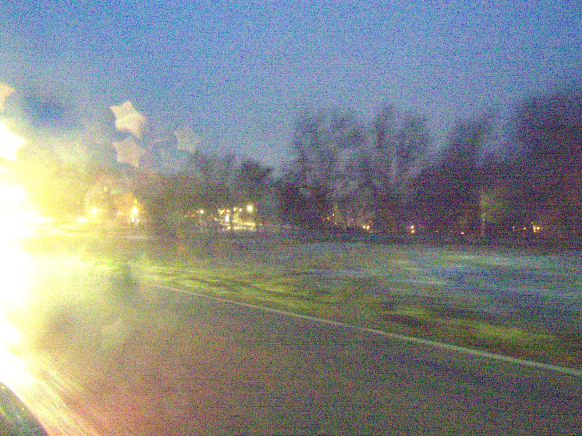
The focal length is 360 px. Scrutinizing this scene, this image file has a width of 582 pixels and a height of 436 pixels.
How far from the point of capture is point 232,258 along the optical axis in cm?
1404

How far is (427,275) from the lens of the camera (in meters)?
8.26

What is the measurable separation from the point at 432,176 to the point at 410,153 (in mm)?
2271

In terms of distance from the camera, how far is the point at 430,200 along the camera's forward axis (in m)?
26.4

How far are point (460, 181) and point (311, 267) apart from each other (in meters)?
18.1

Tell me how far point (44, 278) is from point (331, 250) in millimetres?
9731

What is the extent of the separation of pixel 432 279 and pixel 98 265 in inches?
457

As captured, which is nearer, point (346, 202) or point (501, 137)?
point (501, 137)

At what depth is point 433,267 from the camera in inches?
385

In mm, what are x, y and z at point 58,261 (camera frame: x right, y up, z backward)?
(-9837, -1807, -15490)

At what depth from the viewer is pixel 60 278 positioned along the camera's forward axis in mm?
10594

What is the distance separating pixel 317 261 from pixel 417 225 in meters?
66.3

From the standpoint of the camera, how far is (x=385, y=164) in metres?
25.5

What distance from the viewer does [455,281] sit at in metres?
7.67

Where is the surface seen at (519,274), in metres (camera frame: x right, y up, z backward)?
(5.41, -1.30, -8.55)

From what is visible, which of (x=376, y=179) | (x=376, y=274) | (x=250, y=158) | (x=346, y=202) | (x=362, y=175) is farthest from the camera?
(x=250, y=158)

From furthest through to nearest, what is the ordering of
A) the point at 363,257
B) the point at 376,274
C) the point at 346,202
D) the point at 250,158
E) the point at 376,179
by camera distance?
1. the point at 250,158
2. the point at 346,202
3. the point at 376,179
4. the point at 363,257
5. the point at 376,274

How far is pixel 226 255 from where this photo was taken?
51.9ft

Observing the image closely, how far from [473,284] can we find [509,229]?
230 ft

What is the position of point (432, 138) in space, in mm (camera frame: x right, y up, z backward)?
(10522, 5747, -26762)

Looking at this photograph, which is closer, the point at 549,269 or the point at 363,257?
the point at 549,269

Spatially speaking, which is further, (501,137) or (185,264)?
(501,137)

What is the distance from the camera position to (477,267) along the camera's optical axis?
9.44 meters
